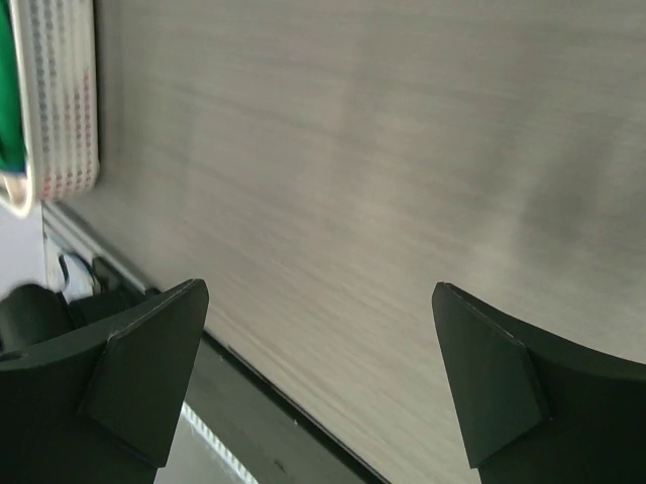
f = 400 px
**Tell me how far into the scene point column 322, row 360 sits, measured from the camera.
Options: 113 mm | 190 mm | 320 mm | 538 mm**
320 mm

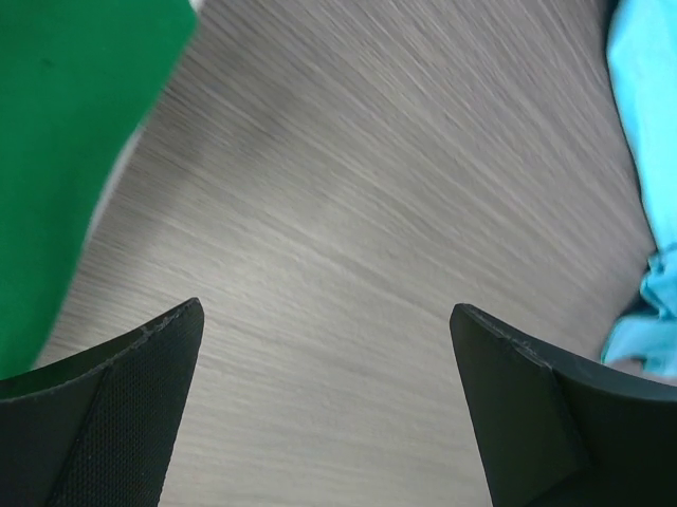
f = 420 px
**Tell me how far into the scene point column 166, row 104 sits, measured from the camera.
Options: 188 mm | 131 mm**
188 mm

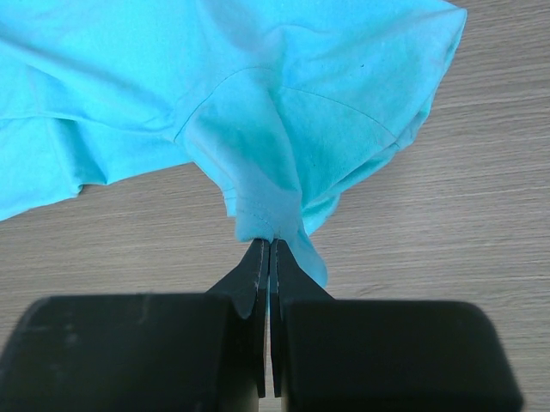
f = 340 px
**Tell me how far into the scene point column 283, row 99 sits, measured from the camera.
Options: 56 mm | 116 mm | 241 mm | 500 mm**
241 mm

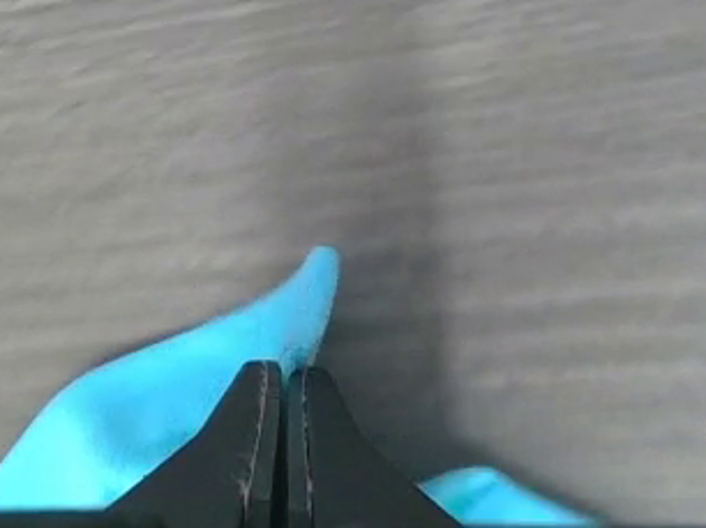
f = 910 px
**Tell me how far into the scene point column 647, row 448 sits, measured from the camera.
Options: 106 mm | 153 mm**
153 mm

